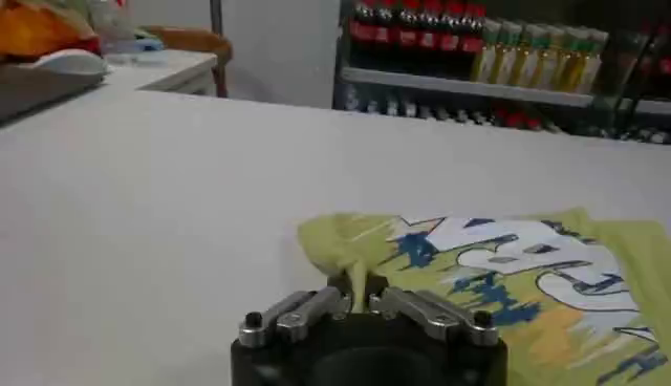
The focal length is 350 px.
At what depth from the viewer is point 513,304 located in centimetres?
22.2

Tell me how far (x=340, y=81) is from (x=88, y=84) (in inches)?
29.55

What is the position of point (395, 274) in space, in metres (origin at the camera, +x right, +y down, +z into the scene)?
(0.042, 0.054, 0.243)

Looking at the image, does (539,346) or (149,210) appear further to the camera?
(149,210)

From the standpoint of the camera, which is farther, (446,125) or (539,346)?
(446,125)

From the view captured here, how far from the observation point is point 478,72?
1.205m

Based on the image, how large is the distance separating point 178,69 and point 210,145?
16.28 inches

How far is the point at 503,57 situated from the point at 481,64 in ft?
0.245

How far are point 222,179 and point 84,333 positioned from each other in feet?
0.592

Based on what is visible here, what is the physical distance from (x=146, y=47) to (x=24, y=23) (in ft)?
0.812

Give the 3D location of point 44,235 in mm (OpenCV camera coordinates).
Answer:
(-210, 27, 247)

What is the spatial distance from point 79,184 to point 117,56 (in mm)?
540

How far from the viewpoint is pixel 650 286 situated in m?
0.246

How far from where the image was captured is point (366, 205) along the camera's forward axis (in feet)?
1.052

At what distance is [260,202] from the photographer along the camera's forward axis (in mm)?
309

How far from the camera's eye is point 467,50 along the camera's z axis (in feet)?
3.829

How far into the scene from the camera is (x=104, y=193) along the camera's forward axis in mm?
300

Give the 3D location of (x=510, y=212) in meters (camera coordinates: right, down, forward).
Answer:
(0.168, 0.015, 0.333)

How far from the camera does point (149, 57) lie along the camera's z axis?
2.640ft

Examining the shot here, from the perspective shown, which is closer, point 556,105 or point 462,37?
point 462,37

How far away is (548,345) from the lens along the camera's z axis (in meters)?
0.197

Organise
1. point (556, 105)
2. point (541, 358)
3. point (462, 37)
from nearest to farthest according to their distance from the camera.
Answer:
point (541, 358) → point (462, 37) → point (556, 105)

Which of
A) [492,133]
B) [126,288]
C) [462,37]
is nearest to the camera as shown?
[126,288]
